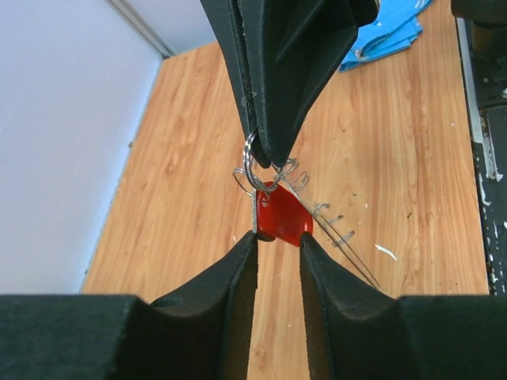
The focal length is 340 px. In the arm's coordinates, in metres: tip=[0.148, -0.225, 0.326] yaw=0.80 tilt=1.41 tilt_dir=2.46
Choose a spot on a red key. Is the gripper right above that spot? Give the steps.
Red key: pixel (284, 217)
Where the gripper would land: (407, 331)
Gap right in the picture ≈ 0.010 m, after correcting for the viewing angle (in raw pixels, the point is left of the landing spot)
Gap up in the picture ≈ 0.003 m
Picture right, in the arm's axes = (cos(yaw), sin(yaw)) = (cos(0.80), sin(0.80)) = (0.697, 0.717)
Picture up, in the arm's axes = (-sin(yaw), cos(yaw)) = (-0.717, 0.697)
Move = gap right × picture right + gap up × picture up = 0.010 × (0.697, 0.717) + 0.003 × (-0.717, 0.697) = (0.005, 0.009) m
Goal = tip + move = (0.148, -0.225) + (0.005, 0.009) = (0.153, -0.216) m
Distance to move = √(0.005² + 0.009²) = 0.010 m
Lined up (within 0.02 m)? 0.010 < 0.02, so yes
